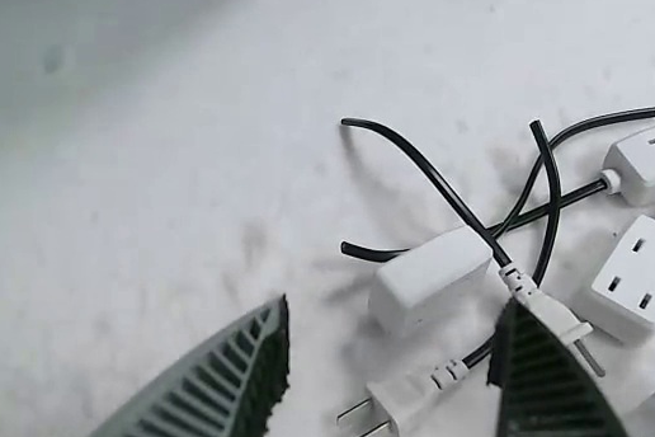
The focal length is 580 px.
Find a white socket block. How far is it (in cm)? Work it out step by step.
Pixel: (420, 286)
Edge pixels: (370, 312), (489, 250)
Size in the image = √((489 − 370)² + (312 − 250)²) = 134 px
Actual size ≈ 4.8 cm
Distance from the camera = focal length × actual size / size in the image = 580 × 4.8 / 134 = 20.8 cm
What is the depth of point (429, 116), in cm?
26.8
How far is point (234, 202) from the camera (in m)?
0.253
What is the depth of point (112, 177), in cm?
26.6
